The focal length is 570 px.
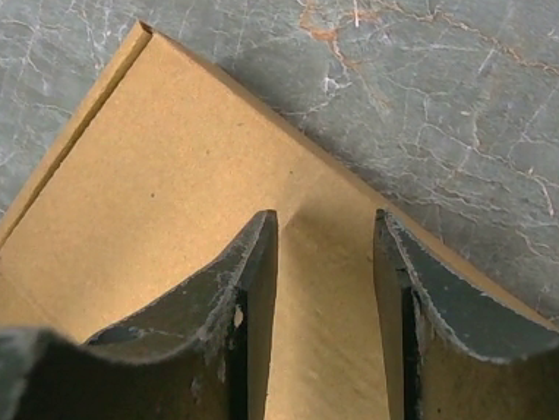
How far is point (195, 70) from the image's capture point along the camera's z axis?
0.176 metres

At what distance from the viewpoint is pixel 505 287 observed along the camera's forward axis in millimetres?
190

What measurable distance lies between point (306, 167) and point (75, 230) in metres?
0.075

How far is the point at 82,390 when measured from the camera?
0.149 feet

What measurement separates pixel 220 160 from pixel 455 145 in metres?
0.083

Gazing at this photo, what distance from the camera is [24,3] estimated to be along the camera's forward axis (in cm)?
25.7

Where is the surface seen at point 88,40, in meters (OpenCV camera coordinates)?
(-0.081, -0.073, 0.246)

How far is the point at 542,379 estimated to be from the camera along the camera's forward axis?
0.043 metres

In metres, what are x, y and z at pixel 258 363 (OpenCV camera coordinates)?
(-0.004, 0.034, 0.132)

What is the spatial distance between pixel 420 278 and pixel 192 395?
0.045 metres

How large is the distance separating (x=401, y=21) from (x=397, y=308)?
126mm

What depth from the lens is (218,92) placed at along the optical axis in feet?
0.572

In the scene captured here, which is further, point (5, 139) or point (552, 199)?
point (5, 139)

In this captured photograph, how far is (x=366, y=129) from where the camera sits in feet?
0.675

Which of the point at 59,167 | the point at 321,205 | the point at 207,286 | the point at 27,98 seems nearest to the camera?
the point at 207,286

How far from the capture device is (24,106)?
0.256 meters

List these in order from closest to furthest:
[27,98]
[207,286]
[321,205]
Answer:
[207,286], [321,205], [27,98]

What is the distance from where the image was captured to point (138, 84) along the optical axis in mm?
180

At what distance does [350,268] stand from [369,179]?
0.053 metres

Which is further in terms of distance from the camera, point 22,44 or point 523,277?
point 22,44

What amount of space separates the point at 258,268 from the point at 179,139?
67mm

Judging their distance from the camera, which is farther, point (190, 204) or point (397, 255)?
point (190, 204)

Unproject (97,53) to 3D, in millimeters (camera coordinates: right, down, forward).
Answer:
(-77, -66, 244)
